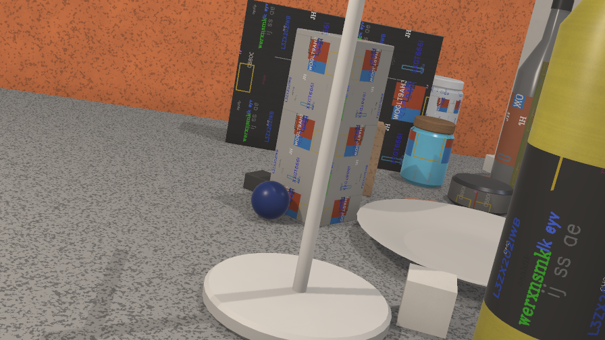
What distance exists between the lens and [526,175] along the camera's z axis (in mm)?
404

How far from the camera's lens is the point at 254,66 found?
92.3 cm

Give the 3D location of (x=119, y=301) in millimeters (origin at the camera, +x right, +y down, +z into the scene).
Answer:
(-124, 89, 426)

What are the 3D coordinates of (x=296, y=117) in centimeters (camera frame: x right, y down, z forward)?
(-0.7, -5.5, 65.2)

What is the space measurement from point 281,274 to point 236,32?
0.706 meters

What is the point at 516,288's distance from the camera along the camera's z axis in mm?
404

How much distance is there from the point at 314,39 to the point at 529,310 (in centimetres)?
34.6

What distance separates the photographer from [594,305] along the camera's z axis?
0.384 metres

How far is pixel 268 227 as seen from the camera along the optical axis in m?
0.621

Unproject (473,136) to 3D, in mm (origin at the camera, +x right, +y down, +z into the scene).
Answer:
(340, -66, 1245)

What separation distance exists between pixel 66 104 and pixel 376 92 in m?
0.576

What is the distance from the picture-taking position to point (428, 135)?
2.909 feet

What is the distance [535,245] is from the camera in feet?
1.289

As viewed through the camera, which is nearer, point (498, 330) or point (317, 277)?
point (498, 330)

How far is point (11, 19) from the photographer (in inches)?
40.52

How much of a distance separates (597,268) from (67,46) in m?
0.929

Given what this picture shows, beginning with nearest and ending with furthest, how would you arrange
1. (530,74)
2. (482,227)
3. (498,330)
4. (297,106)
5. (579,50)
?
(579,50) < (498,330) < (297,106) < (482,227) < (530,74)

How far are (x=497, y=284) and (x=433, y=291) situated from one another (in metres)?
0.051

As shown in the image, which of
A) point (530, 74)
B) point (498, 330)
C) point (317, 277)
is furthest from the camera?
point (530, 74)

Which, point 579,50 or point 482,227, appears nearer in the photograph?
point 579,50

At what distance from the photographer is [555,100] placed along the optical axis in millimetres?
385

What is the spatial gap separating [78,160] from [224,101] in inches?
17.34

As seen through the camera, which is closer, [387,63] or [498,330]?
[498,330]
